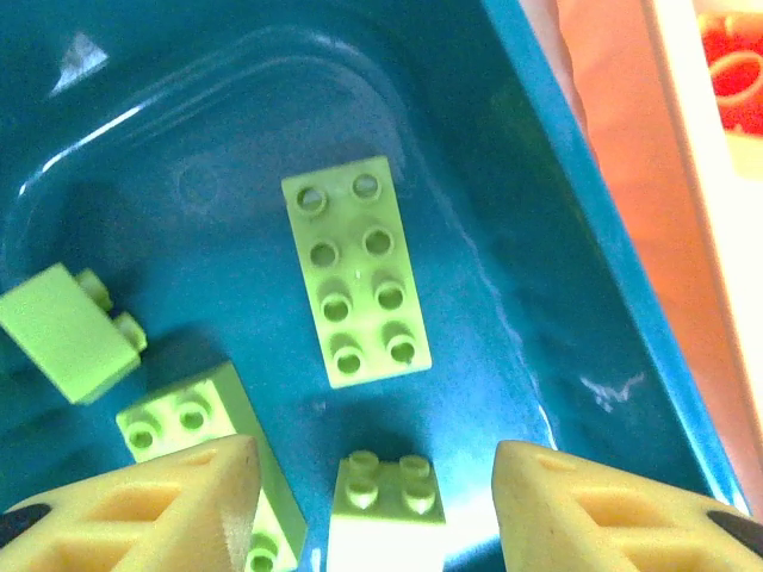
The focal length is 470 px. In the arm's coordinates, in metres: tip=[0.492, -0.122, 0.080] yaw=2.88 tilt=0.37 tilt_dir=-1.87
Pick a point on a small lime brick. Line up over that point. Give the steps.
Small lime brick: at (384, 495)
Spot straight below the gripper: (374, 381)
Error right in the picture ≈ 0.003 m
Error up in the picture ≈ -0.026 m
Picture right, in the arm's axes = (cos(yaw), sin(yaw)) = (cos(2.88), sin(2.88)) = (-0.966, 0.259)
Picture up, in the arm's axes = (-sin(yaw), cos(yaw)) = (-0.259, -0.966)
Move = error right * picture right + error up * picture up = 0.003 * (-0.966, 0.259) + (-0.026) * (-0.259, -0.966) = (0.004, 0.026) m
Goal = tip + move = (0.492, -0.122) + (0.004, 0.026) = (0.496, -0.096) m
Length of the move = sqrt(0.004^2 + 0.026^2) = 0.026 m
Lined up to begin with (within 0.02 m)? 0.026 >= 0.02, so no
